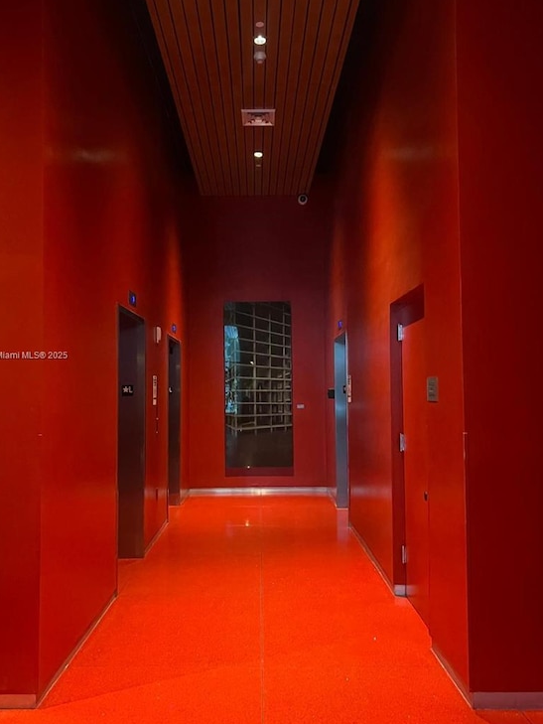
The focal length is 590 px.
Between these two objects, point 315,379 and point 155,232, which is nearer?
point 155,232

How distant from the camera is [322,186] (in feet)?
29.2

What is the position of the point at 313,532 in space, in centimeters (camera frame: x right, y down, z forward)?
(45, 187, 651)

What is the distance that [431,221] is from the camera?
3441mm

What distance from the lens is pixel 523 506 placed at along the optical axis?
2.90 m

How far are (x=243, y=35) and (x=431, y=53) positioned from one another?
187 centimetres

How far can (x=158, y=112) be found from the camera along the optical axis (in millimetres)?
6364

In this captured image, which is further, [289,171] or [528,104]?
[289,171]

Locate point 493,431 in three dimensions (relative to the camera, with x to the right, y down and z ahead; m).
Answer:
(1.08, 0.34, 2.91)

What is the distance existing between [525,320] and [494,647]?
1576 mm

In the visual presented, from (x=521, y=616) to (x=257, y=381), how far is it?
6333 millimetres

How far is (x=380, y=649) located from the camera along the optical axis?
141 inches

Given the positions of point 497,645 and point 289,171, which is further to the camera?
point 289,171

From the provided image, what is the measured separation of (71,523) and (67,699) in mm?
893

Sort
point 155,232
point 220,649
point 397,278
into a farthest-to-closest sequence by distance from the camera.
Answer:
1. point 155,232
2. point 397,278
3. point 220,649

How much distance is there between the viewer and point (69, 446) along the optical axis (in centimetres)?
337

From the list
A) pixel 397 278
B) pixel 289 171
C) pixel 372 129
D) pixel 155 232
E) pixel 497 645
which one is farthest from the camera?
pixel 289 171

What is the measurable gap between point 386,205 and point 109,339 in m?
2.35

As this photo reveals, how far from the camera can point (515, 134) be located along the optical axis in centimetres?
296

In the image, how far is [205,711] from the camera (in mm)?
2858

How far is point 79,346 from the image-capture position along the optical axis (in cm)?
356

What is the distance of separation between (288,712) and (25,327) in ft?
7.50

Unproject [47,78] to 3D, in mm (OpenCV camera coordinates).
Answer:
(-1182, -1491, 3068)
